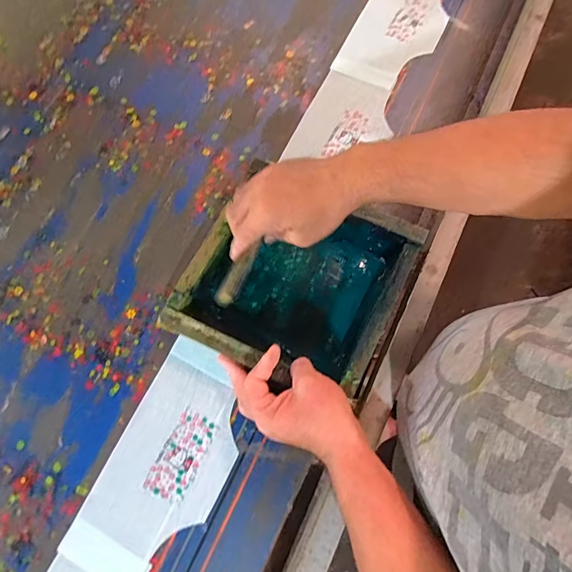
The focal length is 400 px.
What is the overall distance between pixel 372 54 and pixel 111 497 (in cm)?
71.7

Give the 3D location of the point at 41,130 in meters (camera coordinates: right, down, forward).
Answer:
(-0.386, -0.245, 0.630)

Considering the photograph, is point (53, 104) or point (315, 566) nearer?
point (315, 566)

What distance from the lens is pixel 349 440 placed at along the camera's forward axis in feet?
1.294

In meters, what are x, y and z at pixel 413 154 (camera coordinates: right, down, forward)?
(0.119, -0.122, 0.370)

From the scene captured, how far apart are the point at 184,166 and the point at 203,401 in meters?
0.340

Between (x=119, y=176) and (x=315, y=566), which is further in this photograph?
(x=119, y=176)

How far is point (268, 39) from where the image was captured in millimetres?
667

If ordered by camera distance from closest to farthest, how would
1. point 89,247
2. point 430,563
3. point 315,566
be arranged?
1. point 430,563
2. point 315,566
3. point 89,247

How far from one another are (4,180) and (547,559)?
29.87 inches

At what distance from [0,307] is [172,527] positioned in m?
0.370

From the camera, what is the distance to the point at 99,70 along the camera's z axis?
2.160 feet

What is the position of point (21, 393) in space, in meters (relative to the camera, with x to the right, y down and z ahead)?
(-0.334, 0.136, 0.504)

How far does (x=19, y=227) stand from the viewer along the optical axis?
0.580m

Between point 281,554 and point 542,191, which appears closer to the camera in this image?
point 542,191

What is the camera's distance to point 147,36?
0.675 metres

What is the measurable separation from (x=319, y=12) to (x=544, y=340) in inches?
24.66

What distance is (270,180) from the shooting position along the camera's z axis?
400 millimetres

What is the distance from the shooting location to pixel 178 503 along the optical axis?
0.465 meters

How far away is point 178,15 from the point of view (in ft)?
2.261

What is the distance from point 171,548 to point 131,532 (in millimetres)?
50

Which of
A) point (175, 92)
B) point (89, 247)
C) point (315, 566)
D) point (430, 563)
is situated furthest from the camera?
point (175, 92)

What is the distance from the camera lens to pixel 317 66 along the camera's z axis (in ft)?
2.106
